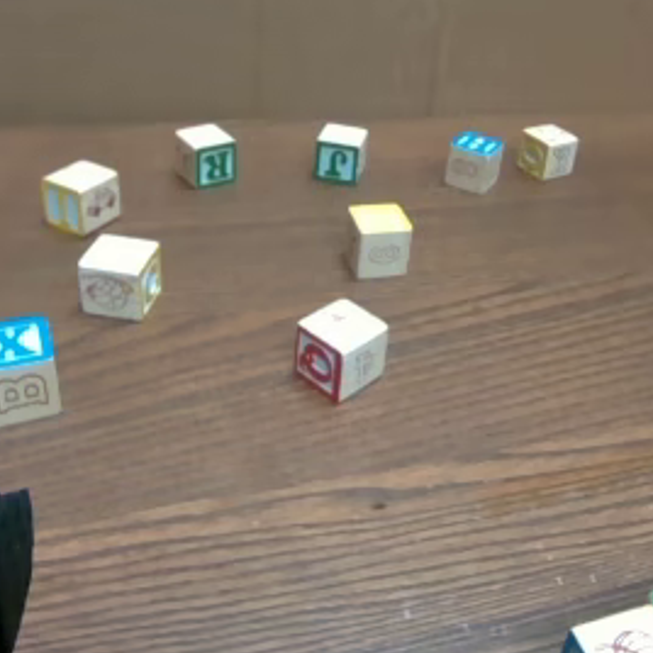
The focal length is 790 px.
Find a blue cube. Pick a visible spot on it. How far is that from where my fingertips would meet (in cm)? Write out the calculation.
Where the fingertips would meet: pixel (385, 528), depth ≈ 9.5 cm
Blue cube: pixel (15, 347), depth ≈ 31.8 cm
Ahead = object depth - fingertip depth = 31.8 - 9.5 = 22.3 cm
Right of the fingertips ≈ -15.1 cm
Down from the fingertips ≈ 0.6 cm
Distance = sqrt(ahead^2 + right^2 + down^2) = sqrt(22.3^2 + (-15.1)^2 + 0.6^2) = 26.9 cm
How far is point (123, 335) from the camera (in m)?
0.38
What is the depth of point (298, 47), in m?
0.62
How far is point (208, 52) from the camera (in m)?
0.60
